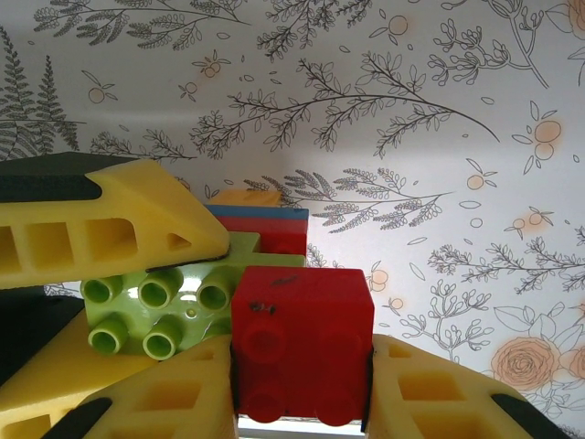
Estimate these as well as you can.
Prompt: Suppose a tracker confused the two and placed the green brick at 165,310 at the small red lego brick at 303,320's location. In the image, is its error toward the right or left?
Response: right

Prompt: Which way does the green brick at 165,310 slide in the picture if it's pulled away from the small red lego brick at 303,320, left or right?
Response: left

